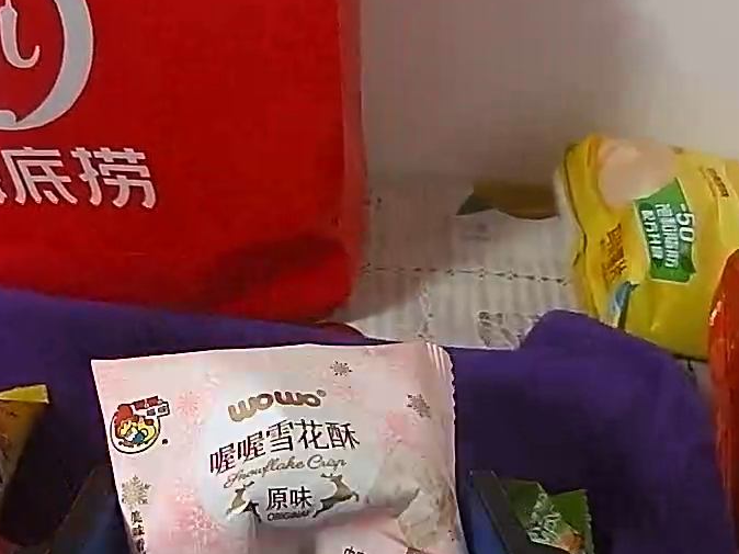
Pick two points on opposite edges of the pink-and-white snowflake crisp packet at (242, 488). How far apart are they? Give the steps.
Physical span ≈ 5.5 cm
Edges: (121, 508), (454, 455)
Span in the image = √((454 − 121)² + (508 − 455)²) = 337 px
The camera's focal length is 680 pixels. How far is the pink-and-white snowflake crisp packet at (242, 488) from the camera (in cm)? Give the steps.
Depth = focal length × physical span ÷ span in the image = 680 × 5.5 ÷ 337 = 11.1 cm
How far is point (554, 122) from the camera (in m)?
0.32
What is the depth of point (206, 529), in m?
0.10
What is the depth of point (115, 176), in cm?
22.5
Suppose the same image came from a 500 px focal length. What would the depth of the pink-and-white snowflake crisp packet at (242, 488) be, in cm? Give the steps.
Depth = focal length × physical span ÷ span in the image = 500 × 5.5 ÷ 337 = 8.2 cm
